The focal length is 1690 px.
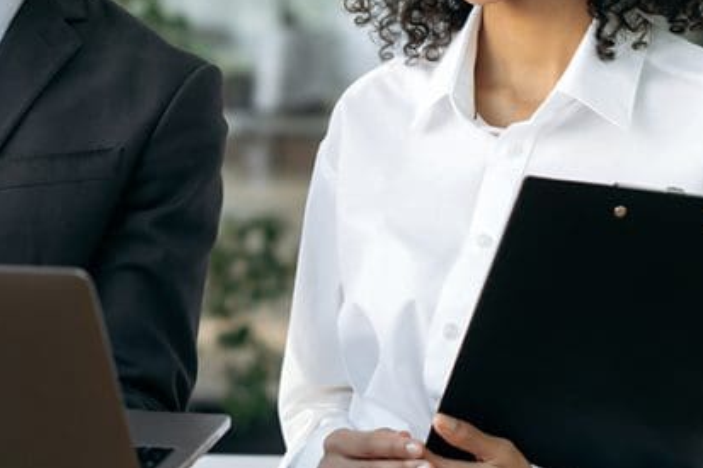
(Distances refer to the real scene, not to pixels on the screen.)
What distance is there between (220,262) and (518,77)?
3580 mm

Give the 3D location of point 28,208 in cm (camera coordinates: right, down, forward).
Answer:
(-31, -2, 162)

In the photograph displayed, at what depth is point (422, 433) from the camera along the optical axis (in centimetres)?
161

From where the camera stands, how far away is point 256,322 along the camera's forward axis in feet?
17.5

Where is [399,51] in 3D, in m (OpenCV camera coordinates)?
(0.05, -0.21, 1.92)

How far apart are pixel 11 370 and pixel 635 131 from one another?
2.15ft

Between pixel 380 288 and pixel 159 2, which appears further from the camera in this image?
pixel 159 2

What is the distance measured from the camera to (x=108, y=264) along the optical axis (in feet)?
5.56

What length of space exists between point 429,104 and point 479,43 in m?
0.09

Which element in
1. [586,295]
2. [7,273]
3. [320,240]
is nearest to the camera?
[7,273]

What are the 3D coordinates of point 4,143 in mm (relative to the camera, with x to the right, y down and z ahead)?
(-339, -87, 1631)

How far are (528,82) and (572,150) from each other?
0.35ft

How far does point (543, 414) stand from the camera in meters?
1.51

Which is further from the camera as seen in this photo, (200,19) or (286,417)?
(200,19)

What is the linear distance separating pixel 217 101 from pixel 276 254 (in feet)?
11.7

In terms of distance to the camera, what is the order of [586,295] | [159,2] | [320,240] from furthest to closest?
[159,2] > [320,240] > [586,295]

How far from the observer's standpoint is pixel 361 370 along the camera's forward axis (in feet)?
5.45

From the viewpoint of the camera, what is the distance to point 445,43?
1754 mm

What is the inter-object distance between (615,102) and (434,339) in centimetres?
28

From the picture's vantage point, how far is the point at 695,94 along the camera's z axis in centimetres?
159

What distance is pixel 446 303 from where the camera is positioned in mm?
1581

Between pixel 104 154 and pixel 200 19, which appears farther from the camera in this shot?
pixel 200 19

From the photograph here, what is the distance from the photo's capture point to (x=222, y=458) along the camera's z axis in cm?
275
